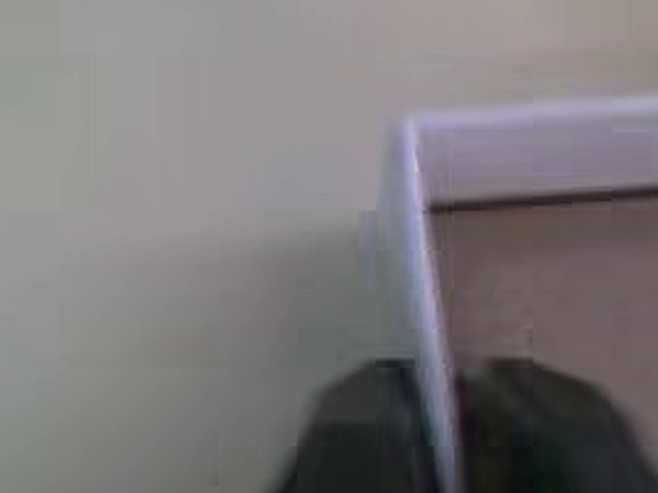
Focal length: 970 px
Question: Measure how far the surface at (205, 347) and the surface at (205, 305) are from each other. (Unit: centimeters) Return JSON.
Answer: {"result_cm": 0.5}

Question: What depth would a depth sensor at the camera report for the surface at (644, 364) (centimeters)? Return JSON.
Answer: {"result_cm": 10.3}

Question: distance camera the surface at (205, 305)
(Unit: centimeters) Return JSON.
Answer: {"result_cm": 11.4}

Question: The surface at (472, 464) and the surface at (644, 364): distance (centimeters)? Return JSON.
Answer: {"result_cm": 2.9}

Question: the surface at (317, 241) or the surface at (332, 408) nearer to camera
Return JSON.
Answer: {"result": "surface at (332, 408)"}

